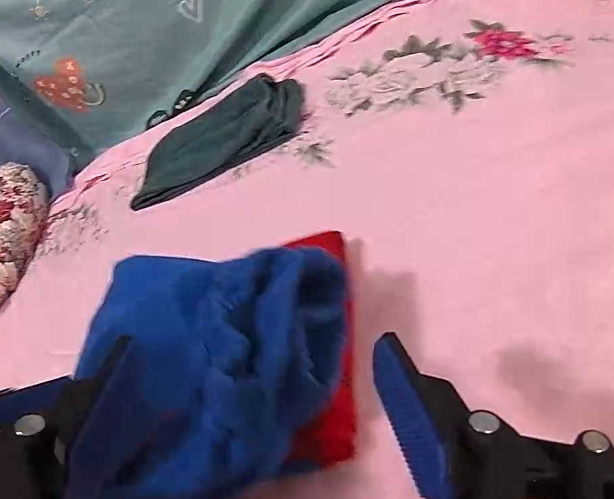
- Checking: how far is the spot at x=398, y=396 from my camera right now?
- 96 millimetres from the camera.
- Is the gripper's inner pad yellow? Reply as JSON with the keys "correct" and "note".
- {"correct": false, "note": "The gripper's inner pad is blue, not yellow."}
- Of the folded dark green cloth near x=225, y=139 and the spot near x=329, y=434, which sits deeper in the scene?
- The folded dark green cloth, I'd say.
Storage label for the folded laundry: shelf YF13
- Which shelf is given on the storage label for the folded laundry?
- Shelf YF13
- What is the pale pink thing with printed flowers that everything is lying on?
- It is a bed sheet with a floral print.
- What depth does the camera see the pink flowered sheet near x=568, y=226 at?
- The depth is 210 millimetres.
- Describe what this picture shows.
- A robot gripper is positioned over folded cloths on a bed, with patterned fabric and a floral item along the far edge.
